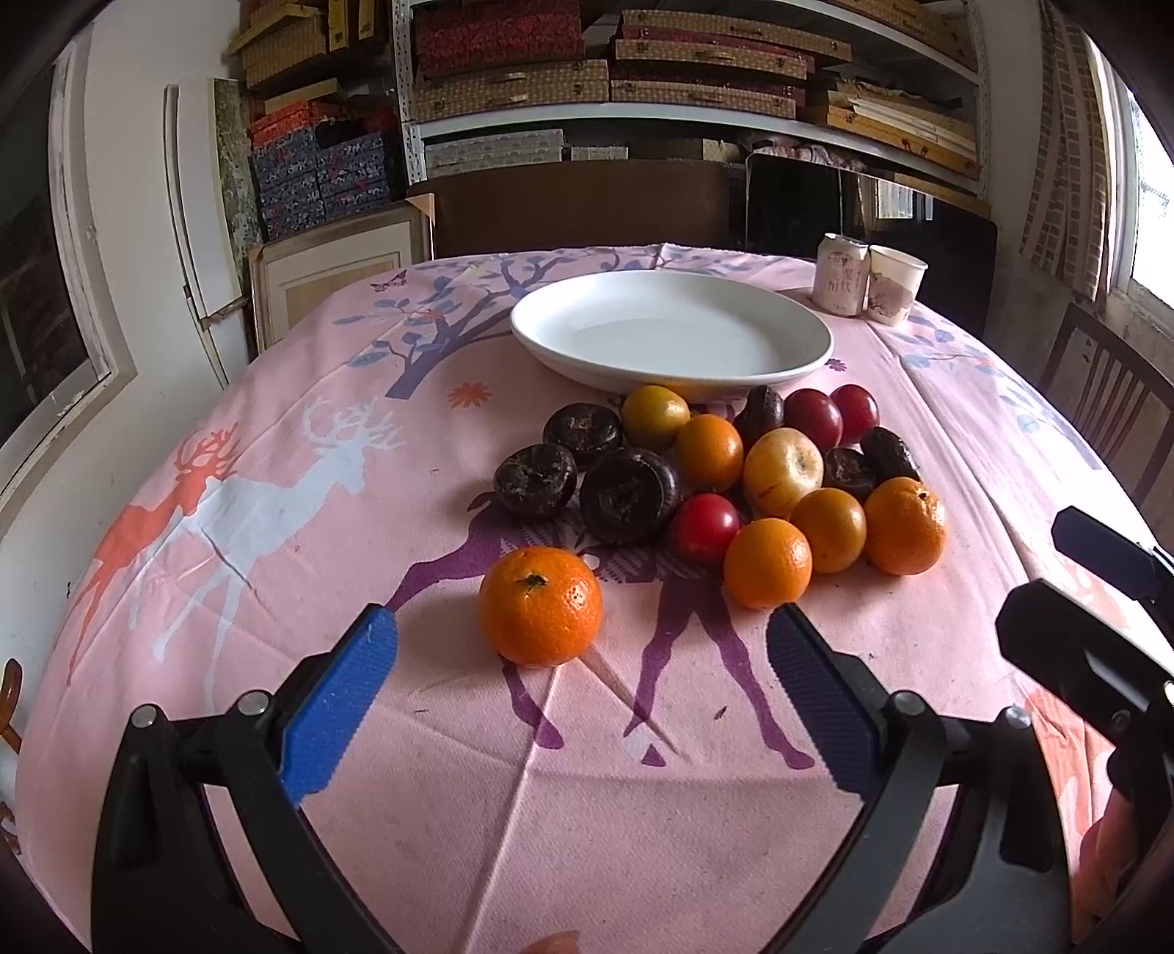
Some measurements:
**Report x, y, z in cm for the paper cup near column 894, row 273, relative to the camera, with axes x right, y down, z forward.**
[34.5, -23.1, 36.8]

